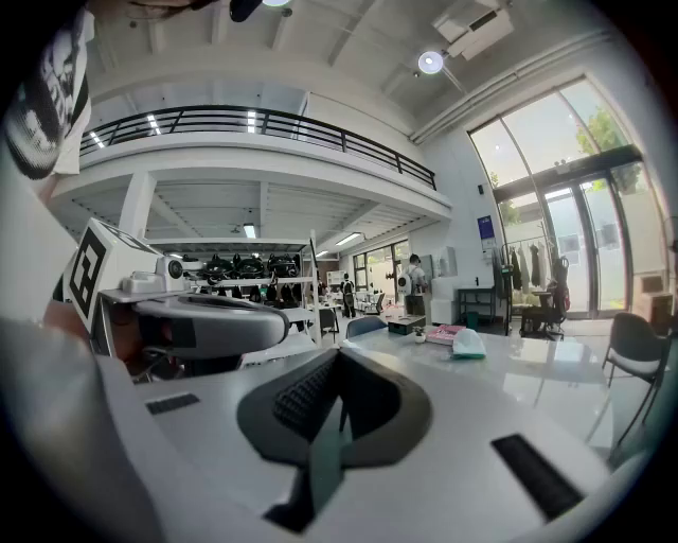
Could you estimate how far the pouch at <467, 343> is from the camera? about 566 millimetres
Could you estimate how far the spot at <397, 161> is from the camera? about 2801 millimetres
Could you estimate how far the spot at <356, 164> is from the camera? about 1953 millimetres
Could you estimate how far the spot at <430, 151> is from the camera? about 3376 millimetres
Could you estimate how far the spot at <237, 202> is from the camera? about 2408 millimetres
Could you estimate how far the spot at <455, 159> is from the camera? about 2857 millimetres
